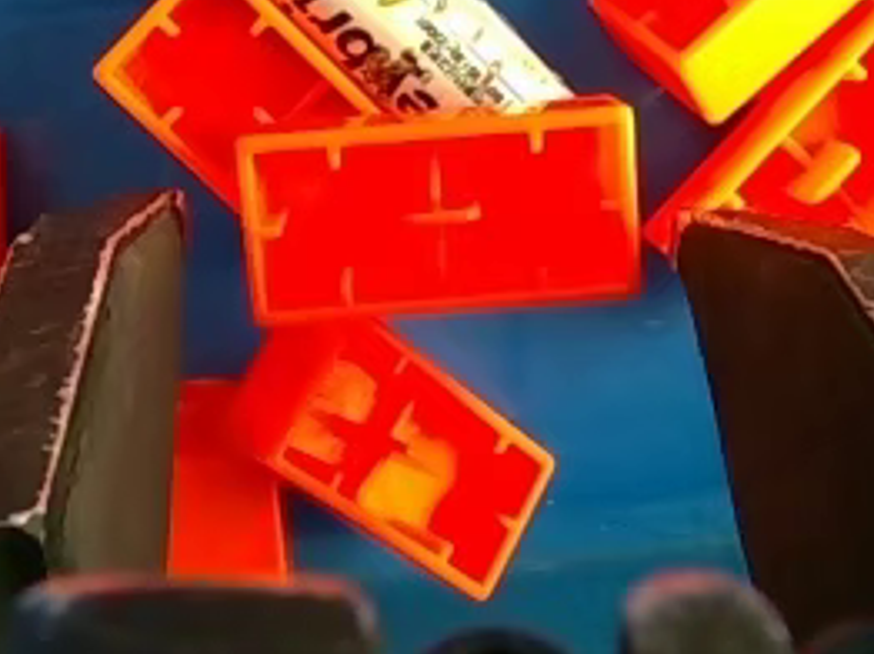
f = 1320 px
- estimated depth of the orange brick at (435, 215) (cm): 12
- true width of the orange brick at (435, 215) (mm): 17
